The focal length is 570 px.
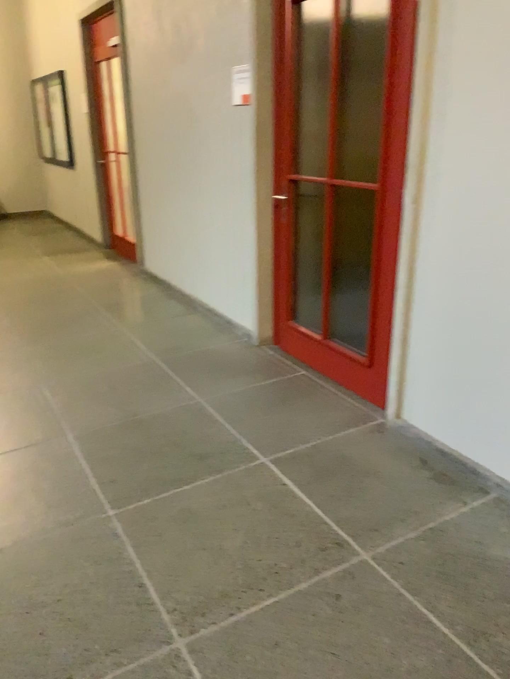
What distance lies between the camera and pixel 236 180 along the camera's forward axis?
371 centimetres

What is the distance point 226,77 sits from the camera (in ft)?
11.8

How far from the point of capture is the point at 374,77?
154 inches

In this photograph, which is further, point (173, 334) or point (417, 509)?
point (173, 334)

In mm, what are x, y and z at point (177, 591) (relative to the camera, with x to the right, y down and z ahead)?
(-242, 826, 1800)

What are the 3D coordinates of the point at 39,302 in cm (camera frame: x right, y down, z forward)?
(-180, -25, 476)

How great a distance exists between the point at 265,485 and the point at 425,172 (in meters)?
1.43

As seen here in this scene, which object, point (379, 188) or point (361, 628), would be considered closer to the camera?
point (361, 628)

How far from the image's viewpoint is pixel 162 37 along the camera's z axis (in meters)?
4.31

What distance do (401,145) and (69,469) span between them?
2011mm

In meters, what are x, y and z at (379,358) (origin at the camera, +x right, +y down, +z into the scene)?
(0.63, 0.13, 2.85)

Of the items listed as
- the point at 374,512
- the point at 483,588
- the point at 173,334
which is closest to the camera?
the point at 483,588

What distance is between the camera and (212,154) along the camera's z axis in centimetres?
394

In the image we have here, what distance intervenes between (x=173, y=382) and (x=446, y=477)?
159cm

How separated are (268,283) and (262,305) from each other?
0.16 meters

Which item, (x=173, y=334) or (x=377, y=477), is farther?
(x=173, y=334)

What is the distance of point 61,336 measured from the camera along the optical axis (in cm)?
398

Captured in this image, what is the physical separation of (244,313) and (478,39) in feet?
7.56

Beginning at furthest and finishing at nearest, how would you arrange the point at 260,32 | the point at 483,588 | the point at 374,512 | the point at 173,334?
the point at 173,334, the point at 260,32, the point at 374,512, the point at 483,588

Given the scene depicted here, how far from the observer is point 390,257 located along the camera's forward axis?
8.77ft

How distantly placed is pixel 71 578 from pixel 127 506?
1.24ft

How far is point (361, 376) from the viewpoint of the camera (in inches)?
118

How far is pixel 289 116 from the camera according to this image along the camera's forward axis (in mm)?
3203
